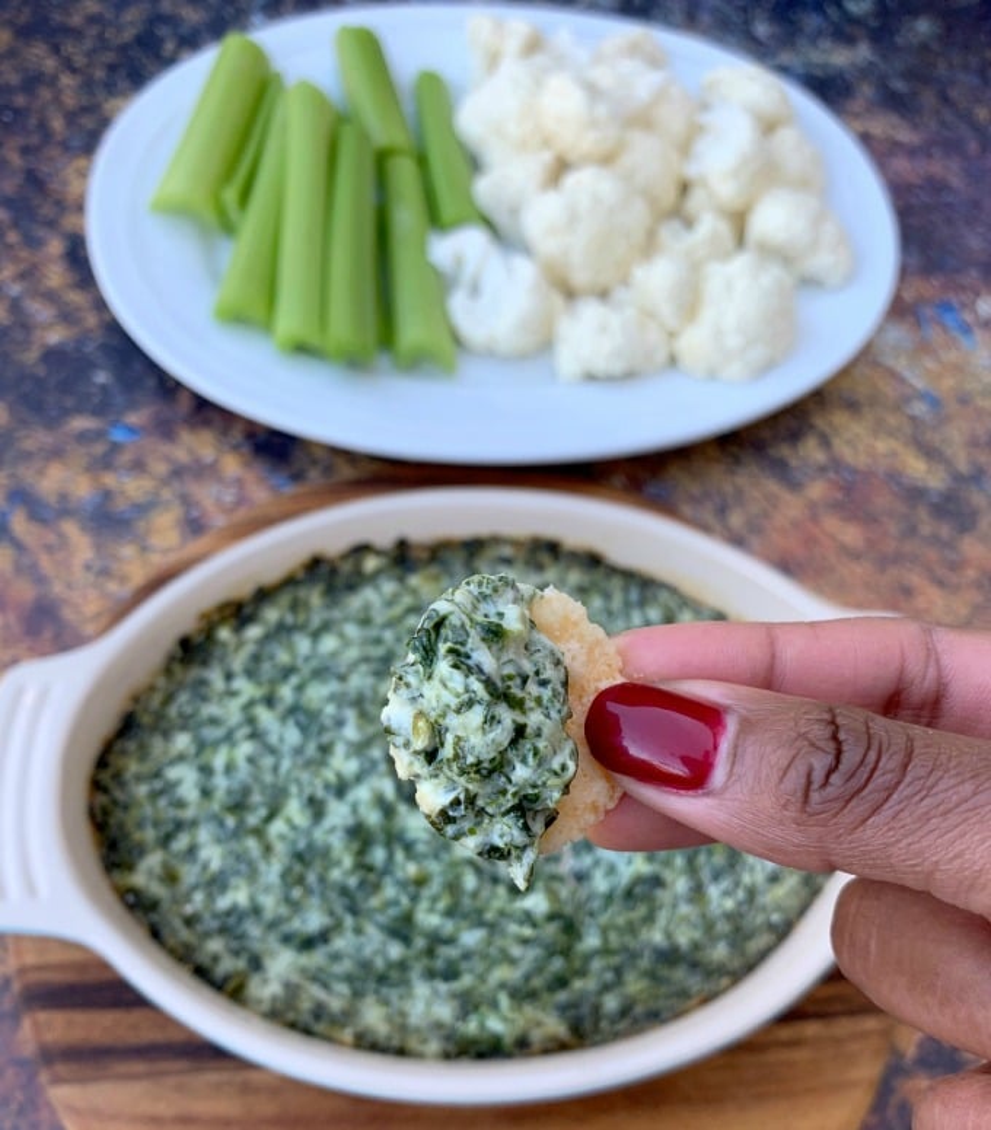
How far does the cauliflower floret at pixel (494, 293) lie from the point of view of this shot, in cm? 56 centimeters
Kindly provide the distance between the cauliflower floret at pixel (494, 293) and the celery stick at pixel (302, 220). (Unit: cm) 7 centimeters
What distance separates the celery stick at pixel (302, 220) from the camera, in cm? 56 centimeters
